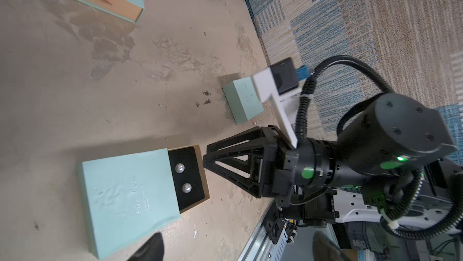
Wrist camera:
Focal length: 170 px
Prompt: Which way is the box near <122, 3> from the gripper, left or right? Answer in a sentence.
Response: To reach the box near <122, 3>, the hand has to go left.

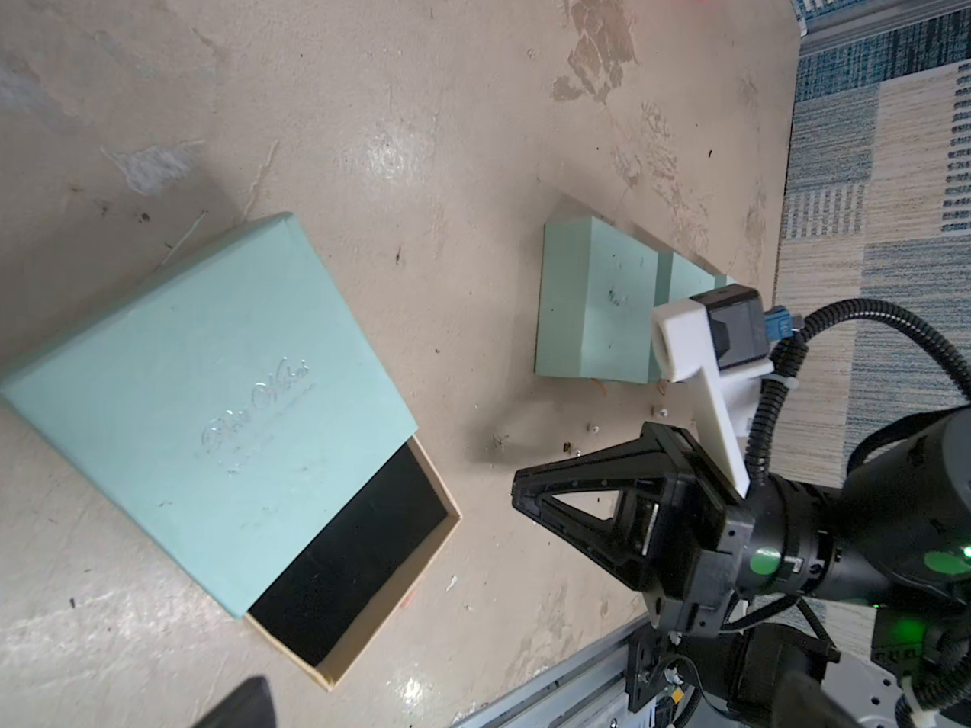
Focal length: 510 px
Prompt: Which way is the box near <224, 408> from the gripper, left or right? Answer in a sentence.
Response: To reach the box near <224, 408>, the hand has to go left.

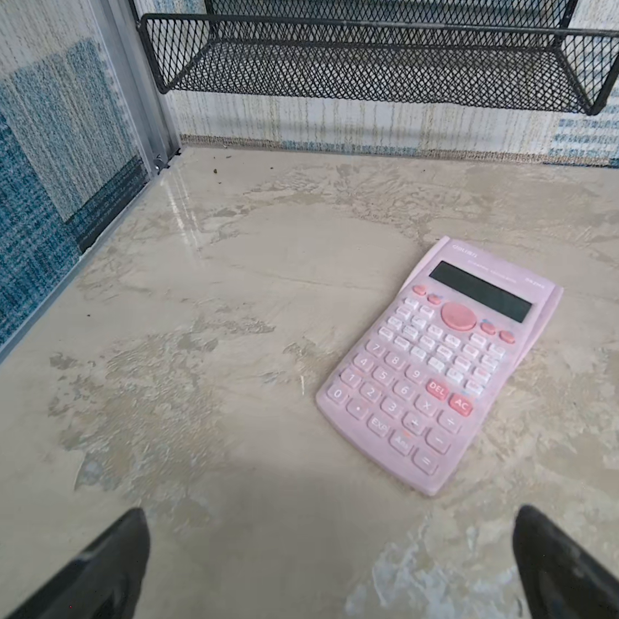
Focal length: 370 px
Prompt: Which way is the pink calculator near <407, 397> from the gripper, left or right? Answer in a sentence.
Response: To reach the pink calculator near <407, 397>, the hand has to go right.

